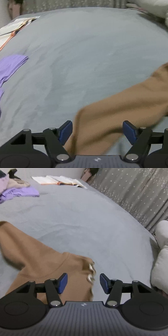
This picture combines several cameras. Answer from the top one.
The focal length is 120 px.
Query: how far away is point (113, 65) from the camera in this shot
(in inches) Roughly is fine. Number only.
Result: 13
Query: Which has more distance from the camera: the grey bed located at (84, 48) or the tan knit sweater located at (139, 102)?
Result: grey bed
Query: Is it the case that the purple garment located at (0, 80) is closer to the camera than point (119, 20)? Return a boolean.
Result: True
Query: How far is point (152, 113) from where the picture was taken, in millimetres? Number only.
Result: 194
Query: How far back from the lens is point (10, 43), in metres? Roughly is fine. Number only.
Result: 0.55
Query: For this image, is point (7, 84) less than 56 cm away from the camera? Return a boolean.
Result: True
